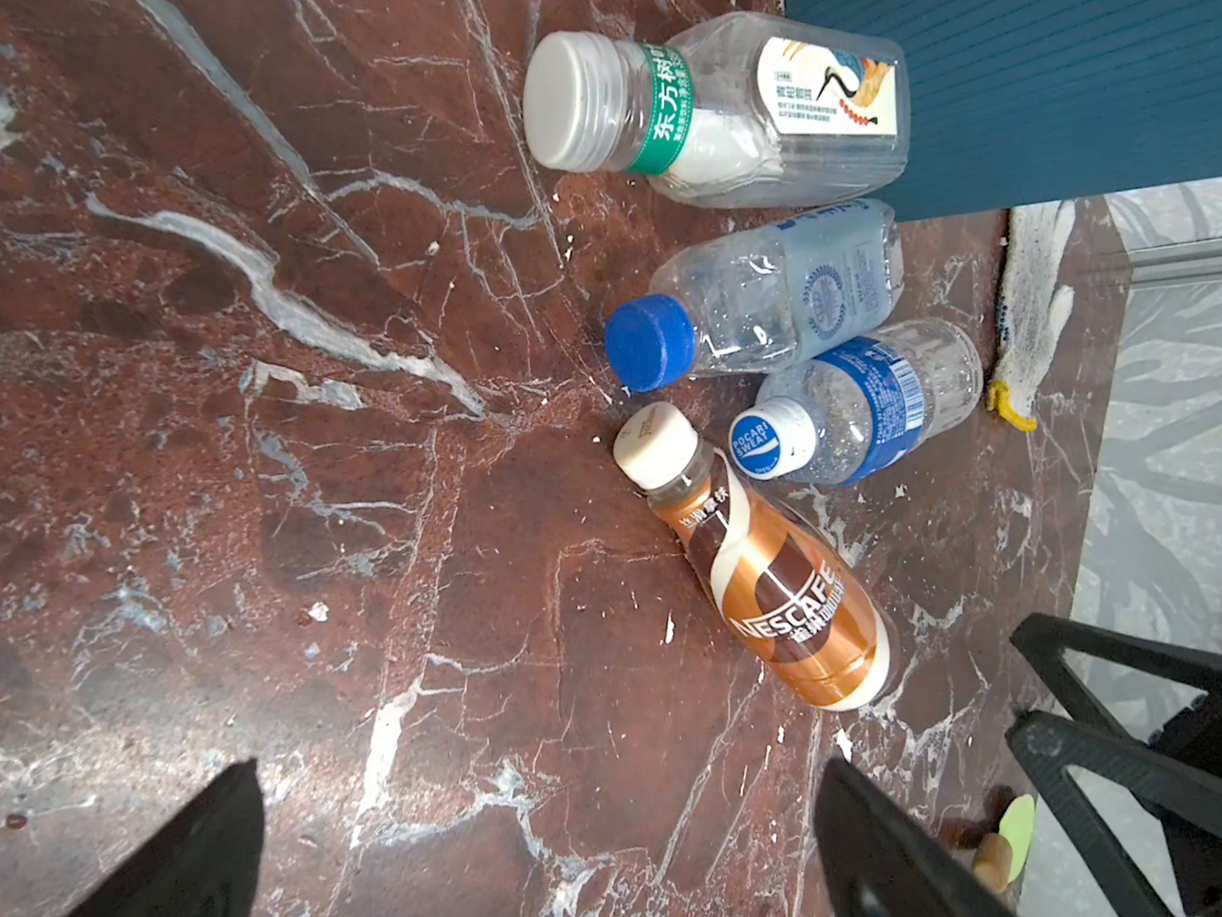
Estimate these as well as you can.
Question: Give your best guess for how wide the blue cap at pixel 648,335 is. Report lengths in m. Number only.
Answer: 0.034

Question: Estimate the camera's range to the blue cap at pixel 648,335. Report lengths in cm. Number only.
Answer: 22.4

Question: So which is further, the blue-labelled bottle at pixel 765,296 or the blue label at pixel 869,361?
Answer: blue label

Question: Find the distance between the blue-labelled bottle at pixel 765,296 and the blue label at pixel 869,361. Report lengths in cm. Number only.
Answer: 7.9

